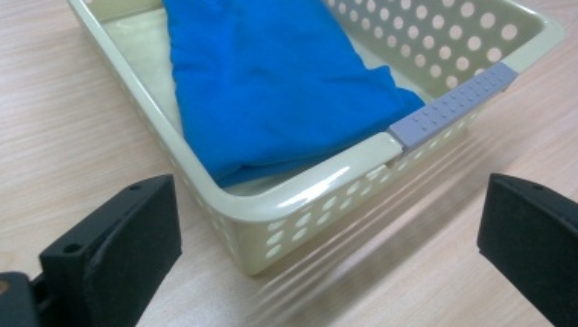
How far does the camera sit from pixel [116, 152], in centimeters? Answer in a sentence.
Pixel [116, 152] is at a depth of 21 cm.

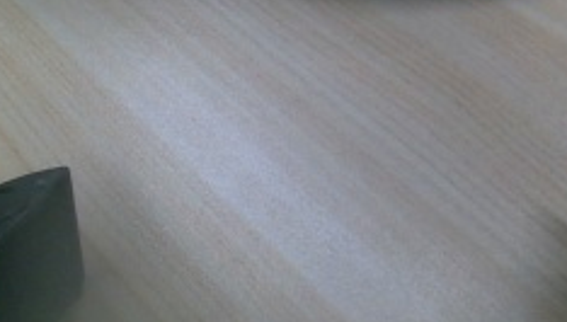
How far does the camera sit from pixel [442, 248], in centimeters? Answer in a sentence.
Pixel [442, 248] is at a depth of 10 cm.

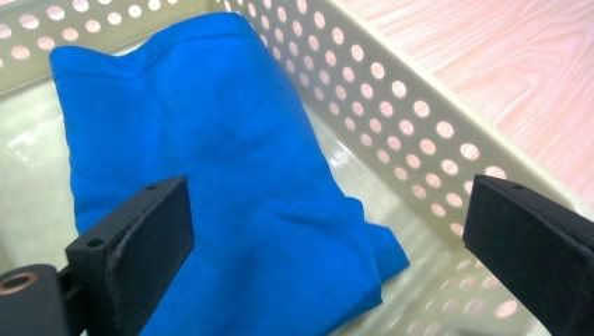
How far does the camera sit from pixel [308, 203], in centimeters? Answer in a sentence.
Pixel [308, 203] is at a depth of 17 cm.

